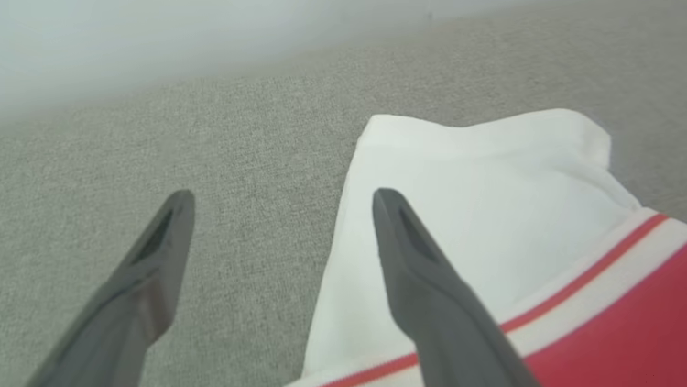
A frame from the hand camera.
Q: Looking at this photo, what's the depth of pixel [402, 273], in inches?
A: 3.5 inches.
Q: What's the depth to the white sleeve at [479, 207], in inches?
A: 7.8 inches.
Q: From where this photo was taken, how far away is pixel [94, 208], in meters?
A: 0.204 meters.
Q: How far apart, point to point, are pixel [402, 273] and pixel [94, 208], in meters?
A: 0.175 meters.
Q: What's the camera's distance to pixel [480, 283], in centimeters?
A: 17.8 centimeters.
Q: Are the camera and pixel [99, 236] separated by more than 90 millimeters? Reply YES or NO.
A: YES.
